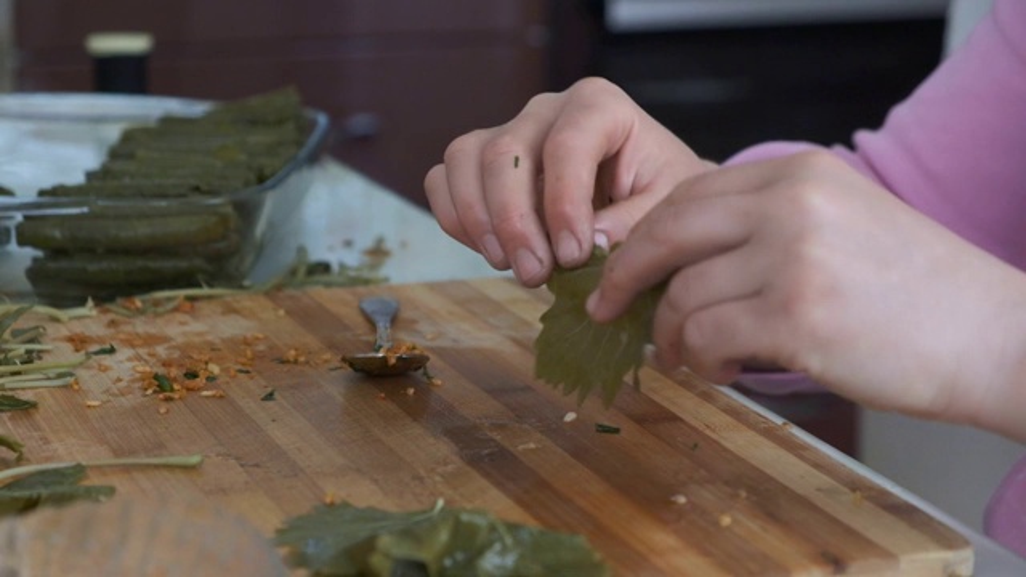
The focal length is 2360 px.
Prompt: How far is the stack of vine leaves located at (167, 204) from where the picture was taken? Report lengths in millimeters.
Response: 1225 millimeters

